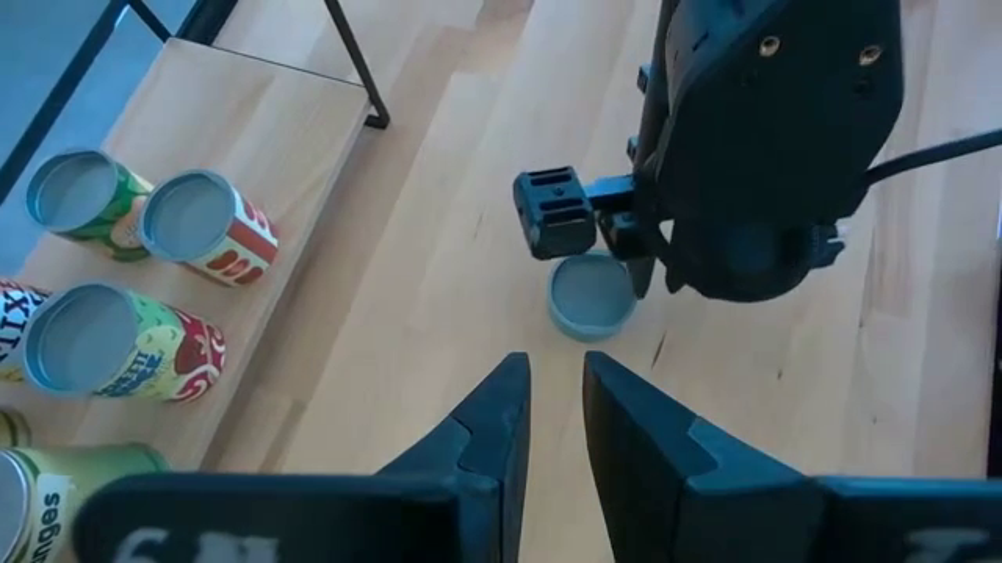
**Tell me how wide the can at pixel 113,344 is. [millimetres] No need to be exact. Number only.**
60

